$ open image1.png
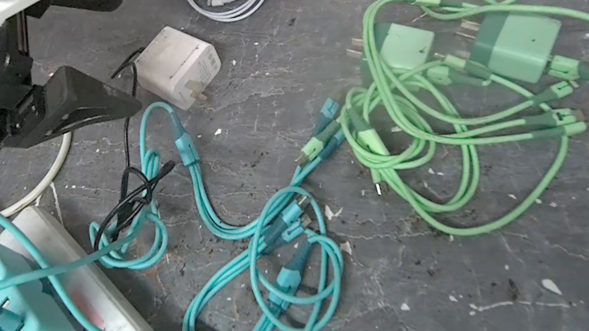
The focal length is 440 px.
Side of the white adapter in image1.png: left.
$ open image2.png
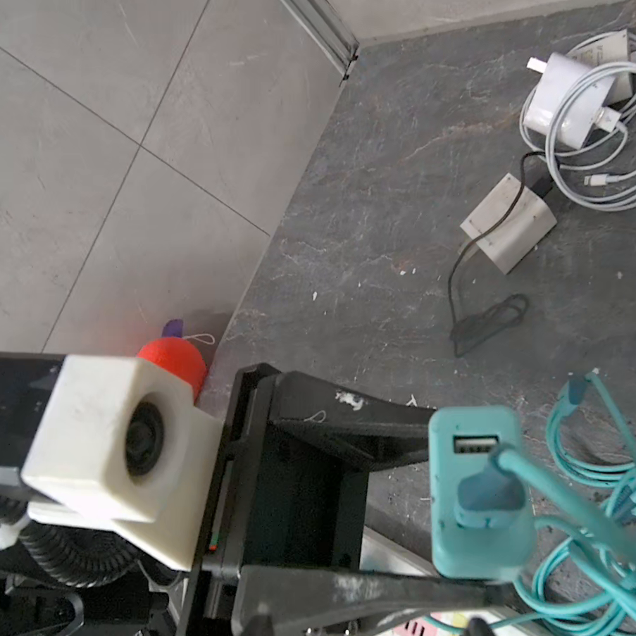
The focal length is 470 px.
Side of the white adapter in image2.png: right.
